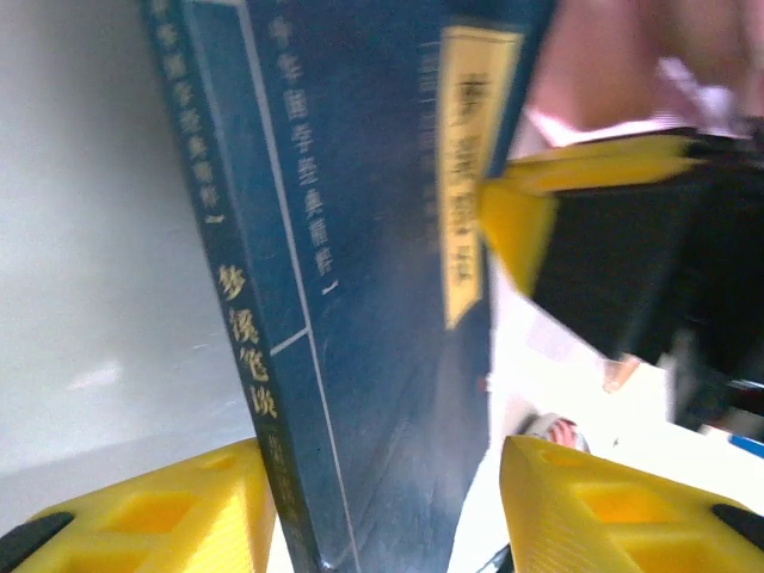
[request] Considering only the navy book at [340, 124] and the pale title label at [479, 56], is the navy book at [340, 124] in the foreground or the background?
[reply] The foreground
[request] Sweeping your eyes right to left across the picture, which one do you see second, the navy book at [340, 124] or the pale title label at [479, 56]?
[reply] The navy book
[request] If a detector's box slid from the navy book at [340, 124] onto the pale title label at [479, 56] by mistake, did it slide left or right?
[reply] Right
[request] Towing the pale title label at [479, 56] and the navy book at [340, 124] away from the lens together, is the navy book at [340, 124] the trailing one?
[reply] Yes
